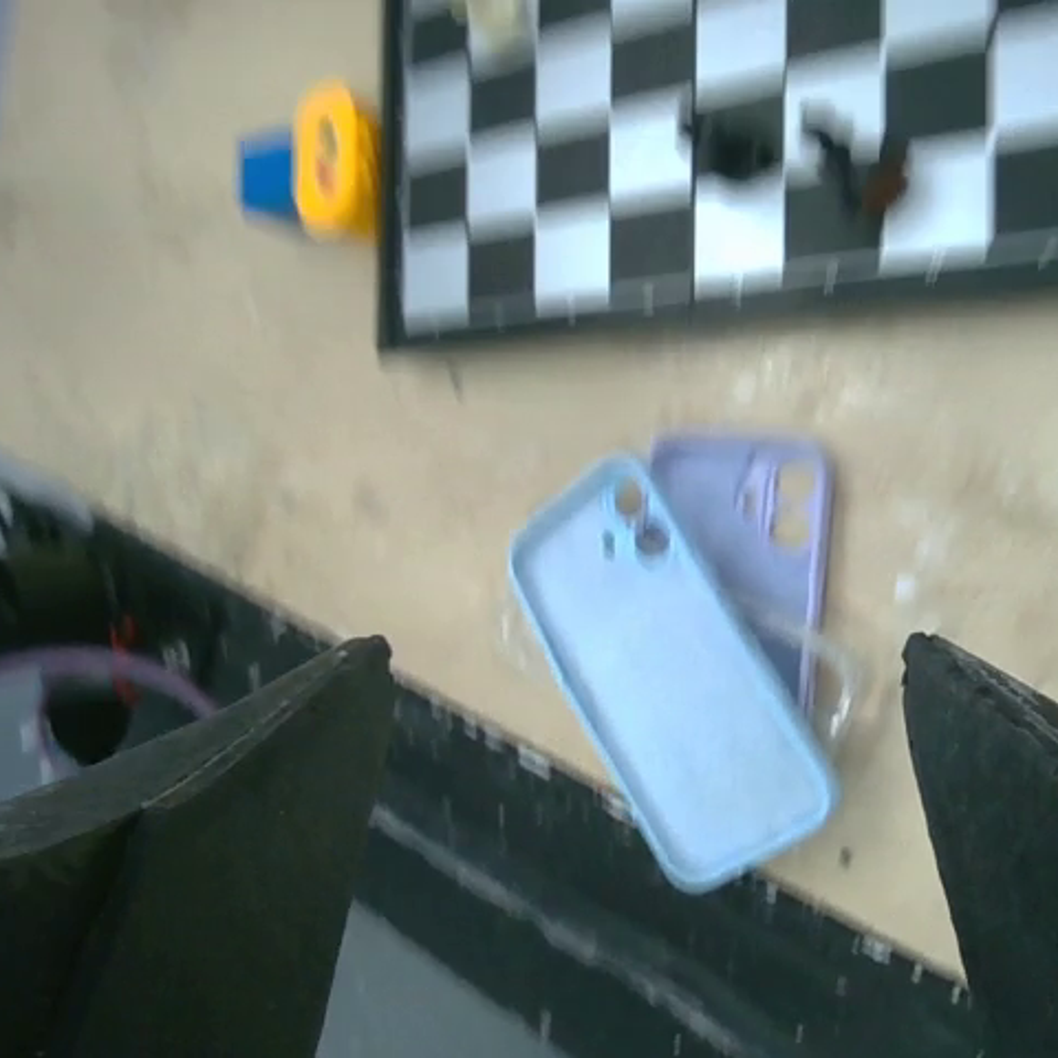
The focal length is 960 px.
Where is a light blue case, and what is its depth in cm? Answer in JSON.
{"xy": [682, 699], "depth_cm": 36.1}
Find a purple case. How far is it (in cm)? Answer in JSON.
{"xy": [719, 479], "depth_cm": 37.1}
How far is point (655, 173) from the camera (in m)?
0.36
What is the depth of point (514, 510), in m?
0.42
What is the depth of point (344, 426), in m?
0.47
